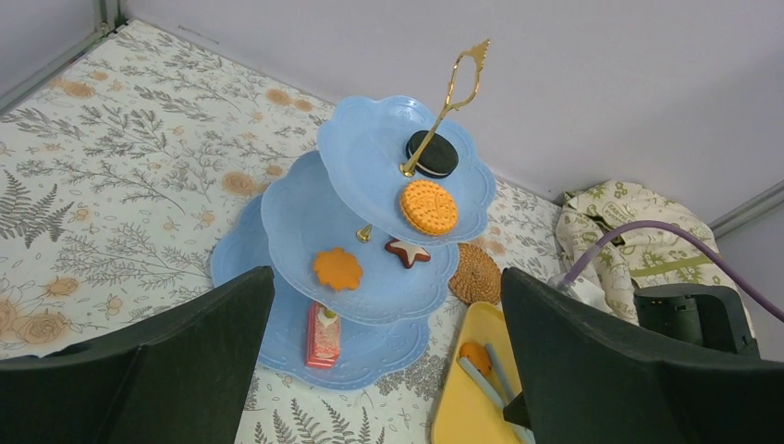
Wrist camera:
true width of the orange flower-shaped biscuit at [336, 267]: 0.04 m
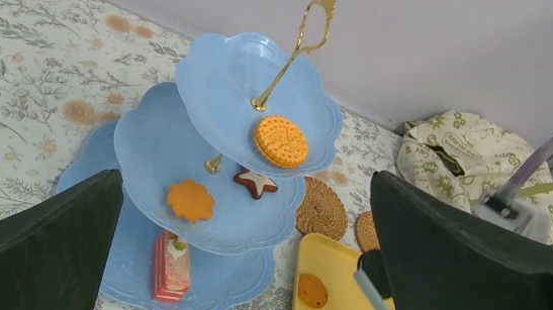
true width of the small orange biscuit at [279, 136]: 0.05 m
